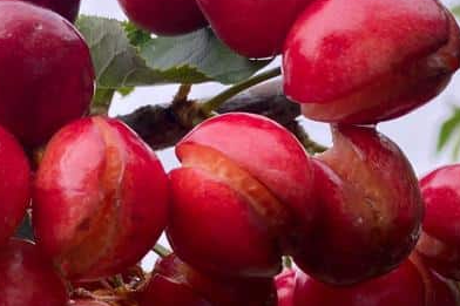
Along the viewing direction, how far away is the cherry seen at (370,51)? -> Around 20.7 cm
